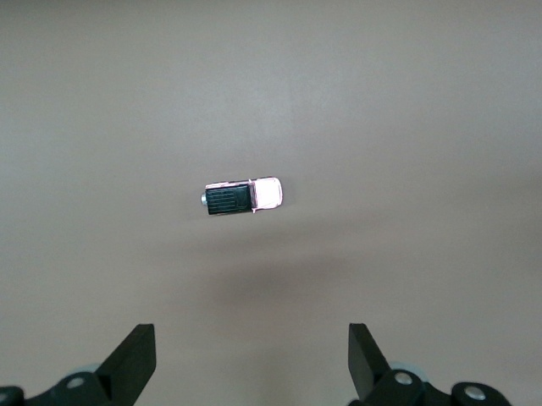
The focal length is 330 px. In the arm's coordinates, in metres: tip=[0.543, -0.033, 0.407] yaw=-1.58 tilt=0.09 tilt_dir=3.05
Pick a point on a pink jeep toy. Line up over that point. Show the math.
Pink jeep toy: at (243, 197)
Where the gripper would land: (269, 204)
Offset right in the picture ≈ -0.040 m
Offset up in the picture ≈ 0.014 m
Picture right, in the arm's axes = (cos(yaw), sin(yaw)) = (cos(-1.58), sin(-1.58)) = (-0.009, -1.000)
Picture up, in the arm's axes = (-sin(yaw), cos(yaw)) = (1.000, -0.009)
Move = offset right × picture right + offset up × picture up = -0.040 × (-0.009, -1.000) + 0.014 × (1.000, -0.009) = (0.014, 0.040) m
Goal = tip + move = (0.543, -0.033) + (0.014, 0.040) = (0.557, 0.007) m
Length of the move = √(0.014² + 0.040²) = 0.042 m
Lined up to begin with (within 0.02 m)? 0.042 ≥ 0.02, so no
